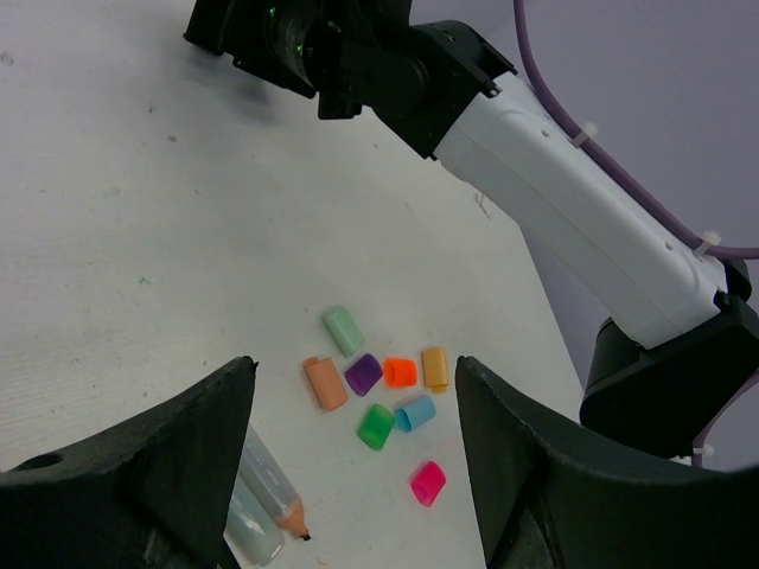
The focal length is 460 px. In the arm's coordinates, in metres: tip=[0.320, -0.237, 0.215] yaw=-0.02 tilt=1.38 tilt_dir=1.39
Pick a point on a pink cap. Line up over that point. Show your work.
Pink cap: pixel (428, 480)
Where the gripper would land: (158, 442)
Gap right in the image ≈ 0.236 m
Gap up in the image ≈ -0.010 m
Image right, in the arm's axes = (cos(yaw), sin(yaw)) = (cos(-0.02), sin(-0.02)) = (1.000, -0.020)
Image up, in the arm's axes = (-sin(yaw), cos(yaw)) = (0.020, 1.000)
Move = gap right * image right + gap up * image up = 0.236 * (1.000, -0.020) + (-0.010) * (0.020, 1.000) = (0.236, -0.015) m
Goal = tip + move = (0.320, -0.237) + (0.236, -0.015) = (0.556, -0.252) m
Length of the move = sqrt(0.236^2 + (-0.015)^2) = 0.236 m
Lined up before the move (within 0.02 m)? 0.236 >= 0.02, so no
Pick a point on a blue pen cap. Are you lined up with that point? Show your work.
Blue pen cap: pixel (418, 411)
Where the gripper would land: (158, 442)
Gap right in the image ≈ 0.218 m
Gap up in the image ≈ 0.047 m
Image right, in the arm's axes = (cos(yaw), sin(yaw)) = (cos(-0.02), sin(-0.02)) = (1.000, -0.020)
Image up, in the arm's axes = (-sin(yaw), cos(yaw)) = (0.020, 1.000)
Move = gap right * image right + gap up * image up = 0.218 * (1.000, -0.020) + 0.047 * (0.020, 1.000) = (0.219, 0.043) m
Goal = tip + move = (0.320, -0.237) + (0.219, 0.043) = (0.539, -0.194) m
Length of the move = sqrt(0.219^2 + 0.043^2) = 0.223 m
Lined up (within 0.02 m)? 0.223 >= 0.02, so no
